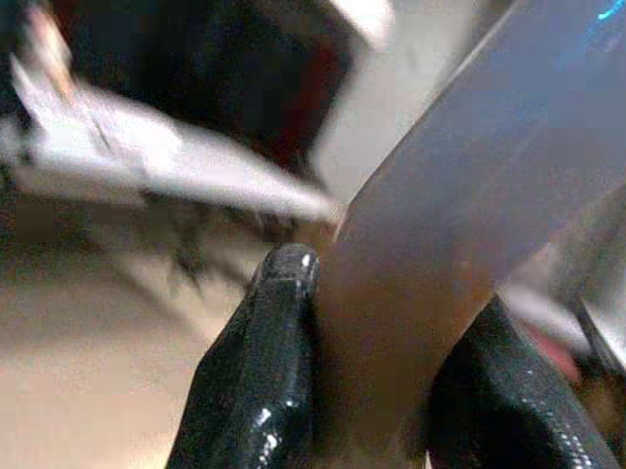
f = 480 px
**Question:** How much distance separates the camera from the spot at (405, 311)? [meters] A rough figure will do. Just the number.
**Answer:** 0.06

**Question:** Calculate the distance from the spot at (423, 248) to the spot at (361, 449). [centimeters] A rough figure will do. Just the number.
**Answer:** 3

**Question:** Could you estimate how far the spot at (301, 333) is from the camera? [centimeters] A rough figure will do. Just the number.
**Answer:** 7

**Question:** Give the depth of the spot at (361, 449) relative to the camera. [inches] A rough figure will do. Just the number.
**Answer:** 3

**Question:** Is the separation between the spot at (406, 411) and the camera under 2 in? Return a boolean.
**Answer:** False

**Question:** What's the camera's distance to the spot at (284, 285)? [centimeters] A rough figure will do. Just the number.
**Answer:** 7

